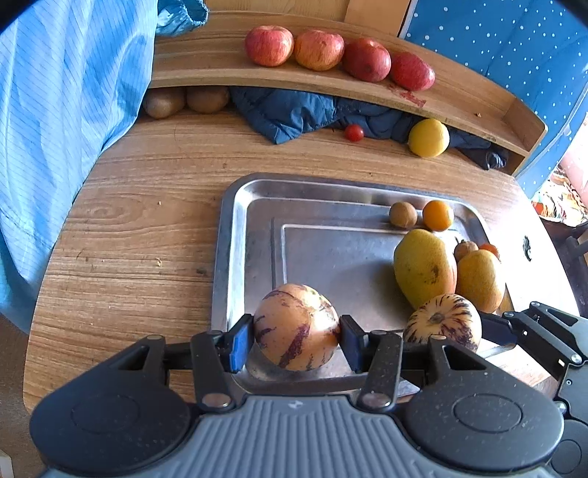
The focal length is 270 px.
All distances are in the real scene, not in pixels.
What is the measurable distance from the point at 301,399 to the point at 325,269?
16.5 centimetres

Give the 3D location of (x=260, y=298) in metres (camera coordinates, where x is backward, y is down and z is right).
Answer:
(-0.201, 0.033, -0.027)

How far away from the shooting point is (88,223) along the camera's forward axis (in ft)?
0.673

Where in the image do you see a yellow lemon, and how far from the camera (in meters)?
(429, 138), 0.312 meters

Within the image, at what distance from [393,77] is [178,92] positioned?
0.991 feet

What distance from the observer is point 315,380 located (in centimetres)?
17.5

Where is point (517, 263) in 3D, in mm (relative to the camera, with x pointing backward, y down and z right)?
(-272, 12, 293)

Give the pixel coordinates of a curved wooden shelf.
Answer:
(206, 70)

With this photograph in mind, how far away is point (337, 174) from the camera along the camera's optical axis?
291mm

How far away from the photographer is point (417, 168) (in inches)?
12.93

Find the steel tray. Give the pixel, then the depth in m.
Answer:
(235, 206), 0.226 m

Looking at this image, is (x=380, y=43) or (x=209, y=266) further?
(x=380, y=43)

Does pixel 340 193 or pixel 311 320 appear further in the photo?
pixel 340 193

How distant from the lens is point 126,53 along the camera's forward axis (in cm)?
19.5

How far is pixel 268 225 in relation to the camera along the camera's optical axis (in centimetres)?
23.7

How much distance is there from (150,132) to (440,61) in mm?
451

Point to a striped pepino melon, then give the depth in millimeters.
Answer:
[296, 326], 125 millimeters

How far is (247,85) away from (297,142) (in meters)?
0.094

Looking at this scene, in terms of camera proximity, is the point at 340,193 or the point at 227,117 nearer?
the point at 340,193

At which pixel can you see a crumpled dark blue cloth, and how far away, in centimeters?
[290, 110], 29.2 centimeters

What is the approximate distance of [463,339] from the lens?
0.126 m

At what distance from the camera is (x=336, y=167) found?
11.67 inches

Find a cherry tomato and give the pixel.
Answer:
(354, 132)
